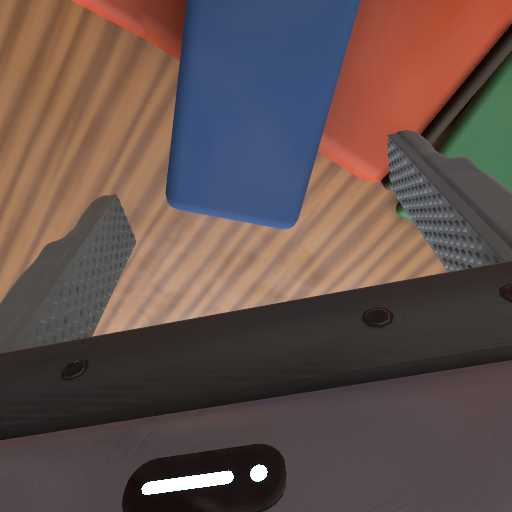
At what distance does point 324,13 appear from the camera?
139mm

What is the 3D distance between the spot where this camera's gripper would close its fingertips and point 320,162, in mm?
139

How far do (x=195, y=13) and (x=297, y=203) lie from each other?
7.4cm

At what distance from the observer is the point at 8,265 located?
0.35 meters

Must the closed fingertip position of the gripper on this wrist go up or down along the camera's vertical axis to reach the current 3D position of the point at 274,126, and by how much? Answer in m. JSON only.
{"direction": "up", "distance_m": 0.019}

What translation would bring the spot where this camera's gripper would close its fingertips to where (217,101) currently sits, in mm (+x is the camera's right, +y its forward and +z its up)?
(-12, -31, 27)

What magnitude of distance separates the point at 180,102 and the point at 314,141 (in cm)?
5.0

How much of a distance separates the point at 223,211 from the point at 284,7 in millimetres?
74

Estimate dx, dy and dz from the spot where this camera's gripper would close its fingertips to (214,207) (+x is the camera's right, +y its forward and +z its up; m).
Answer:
(-0.015, -0.010, -0.008)

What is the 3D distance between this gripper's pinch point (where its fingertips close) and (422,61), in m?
0.10

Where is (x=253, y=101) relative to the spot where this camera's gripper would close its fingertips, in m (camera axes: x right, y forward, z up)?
(0.000, -0.031, 0.027)

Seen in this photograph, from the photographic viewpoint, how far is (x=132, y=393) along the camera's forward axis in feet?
0.22

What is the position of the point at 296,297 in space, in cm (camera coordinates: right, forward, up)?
(3.4, 36.9, -3.5)

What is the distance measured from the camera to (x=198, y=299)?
370 millimetres

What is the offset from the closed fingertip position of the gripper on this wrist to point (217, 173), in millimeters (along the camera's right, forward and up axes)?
(-14, -17, 4)

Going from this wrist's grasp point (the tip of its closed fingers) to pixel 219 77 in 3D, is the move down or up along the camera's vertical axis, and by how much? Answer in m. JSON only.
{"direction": "up", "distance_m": 0.033}

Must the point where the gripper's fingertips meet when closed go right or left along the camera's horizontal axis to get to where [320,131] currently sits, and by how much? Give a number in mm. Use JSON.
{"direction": "right", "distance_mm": 24}

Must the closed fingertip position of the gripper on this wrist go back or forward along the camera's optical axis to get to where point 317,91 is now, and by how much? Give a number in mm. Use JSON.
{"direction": "back", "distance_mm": 32}

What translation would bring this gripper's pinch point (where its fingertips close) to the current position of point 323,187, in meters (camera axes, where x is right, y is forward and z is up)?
(0.050, 0.135, 0.023)

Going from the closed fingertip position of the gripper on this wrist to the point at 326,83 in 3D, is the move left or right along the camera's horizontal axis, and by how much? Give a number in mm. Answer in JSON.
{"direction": "right", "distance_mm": 25}
